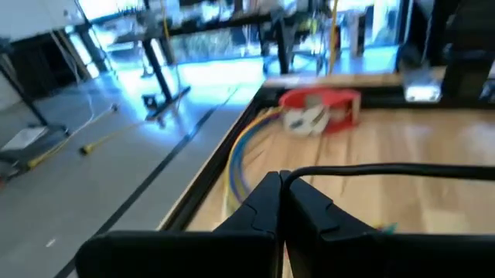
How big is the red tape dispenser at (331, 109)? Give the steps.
True span ~ 12.7 cm
Edge pixels: (283, 113), (359, 108)
Span in pixels = sqrt((359 - 283)**2 + (113 - 108)**2) = 76 px
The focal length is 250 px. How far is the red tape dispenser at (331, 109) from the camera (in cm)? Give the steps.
Depth = focal length * true span / span in pixels = 250 * 12.7 / 76 = 41.8 cm
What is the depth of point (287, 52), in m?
2.082
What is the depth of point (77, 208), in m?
1.634
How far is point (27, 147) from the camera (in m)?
2.280
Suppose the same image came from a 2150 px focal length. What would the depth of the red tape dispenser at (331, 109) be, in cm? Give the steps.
Depth = focal length * true span / span in pixels = 2150 * 12.7 / 76 = 359.3 cm
